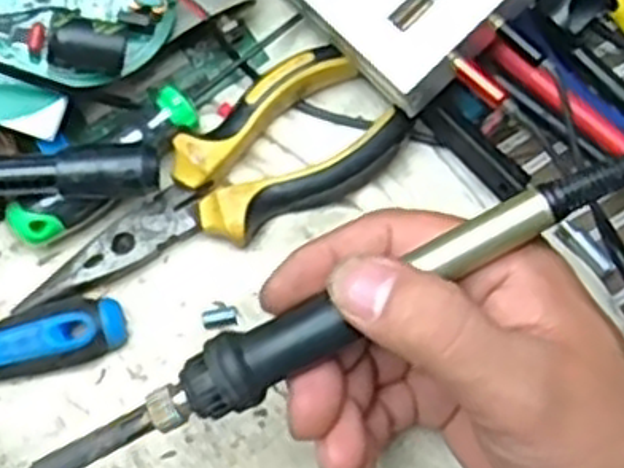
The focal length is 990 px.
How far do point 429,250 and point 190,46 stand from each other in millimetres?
149

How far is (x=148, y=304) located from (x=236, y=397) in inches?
3.74

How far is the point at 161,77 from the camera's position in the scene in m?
0.39

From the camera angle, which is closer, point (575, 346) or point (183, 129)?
point (575, 346)

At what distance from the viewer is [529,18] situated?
1.266 feet

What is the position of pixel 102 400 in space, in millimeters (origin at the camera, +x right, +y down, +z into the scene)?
(-76, 60, 360)

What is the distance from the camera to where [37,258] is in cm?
37.3

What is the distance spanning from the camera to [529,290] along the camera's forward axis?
286 millimetres

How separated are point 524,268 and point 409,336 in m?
0.05

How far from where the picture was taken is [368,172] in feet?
1.20

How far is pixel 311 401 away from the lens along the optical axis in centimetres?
29.0

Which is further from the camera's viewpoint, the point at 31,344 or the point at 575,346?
the point at 31,344

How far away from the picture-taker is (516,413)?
267 millimetres

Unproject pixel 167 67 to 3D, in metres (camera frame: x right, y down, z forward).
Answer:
(-0.057, -0.066, 0.389)

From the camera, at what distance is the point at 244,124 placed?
365 millimetres

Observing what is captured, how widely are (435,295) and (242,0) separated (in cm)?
15.7

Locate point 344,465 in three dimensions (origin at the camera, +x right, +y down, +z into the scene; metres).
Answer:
(0.009, 0.067, 0.295)

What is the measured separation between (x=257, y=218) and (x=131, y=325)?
6.1 cm

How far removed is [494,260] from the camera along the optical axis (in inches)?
11.45

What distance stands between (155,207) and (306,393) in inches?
4.25
